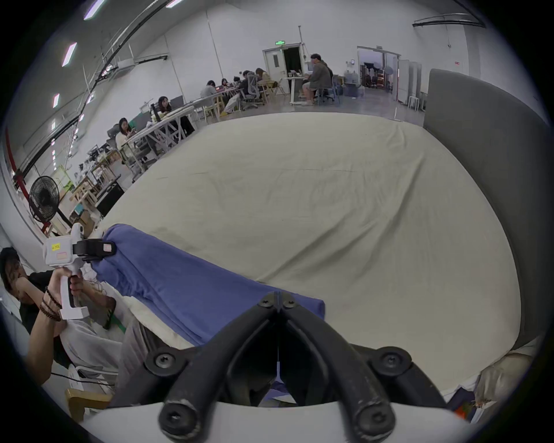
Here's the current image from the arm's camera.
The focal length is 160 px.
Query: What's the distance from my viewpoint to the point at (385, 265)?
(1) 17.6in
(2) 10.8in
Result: 2
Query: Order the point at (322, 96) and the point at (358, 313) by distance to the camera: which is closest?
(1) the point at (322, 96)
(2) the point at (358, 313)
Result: 2
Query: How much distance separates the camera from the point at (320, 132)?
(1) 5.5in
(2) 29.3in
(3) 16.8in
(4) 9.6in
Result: 2
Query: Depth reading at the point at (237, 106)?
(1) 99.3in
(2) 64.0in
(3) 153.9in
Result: 3
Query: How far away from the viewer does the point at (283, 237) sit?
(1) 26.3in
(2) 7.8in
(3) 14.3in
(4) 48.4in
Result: 3
